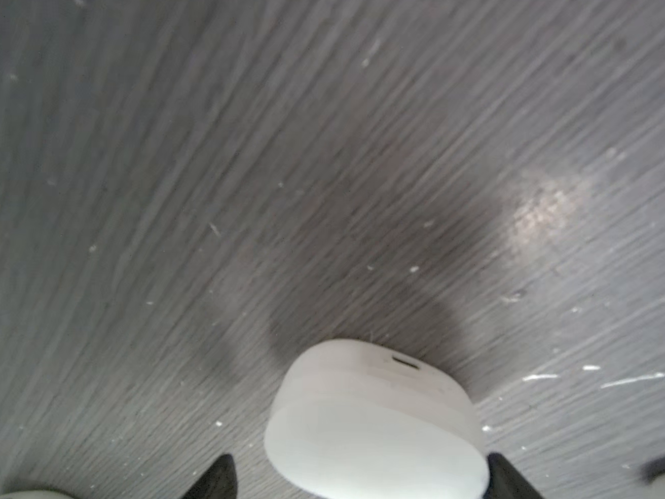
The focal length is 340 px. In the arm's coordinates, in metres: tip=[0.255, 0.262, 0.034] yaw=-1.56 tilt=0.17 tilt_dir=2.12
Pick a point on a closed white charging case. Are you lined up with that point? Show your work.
Closed white charging case: pixel (371, 432)
Going straight down, the gripper lands at: (357, 471)
Gap right in the image ≈ 0.003 m
Gap up in the image ≈ 0.021 m
Image right, in the arm's axes = (cos(yaw), sin(yaw)) = (cos(-1.56), sin(-1.56)) = (0.011, -1.000)
Image up, in the arm's axes = (-sin(yaw), cos(yaw)) = (1.000, 0.011)
Move = gap right × image right + gap up × image up = 0.003 × (0.011, -1.000) + 0.021 × (1.000, 0.011) = (0.021, -0.003) m
Target = tip + move = (0.255, 0.262) + (0.021, -0.003) = (0.276, 0.259) m
Length of the move = √(0.021² + (-0.003)²) = 0.021 m
Lined up (within 0.02 m)? 0.021 ≥ 0.02, so no
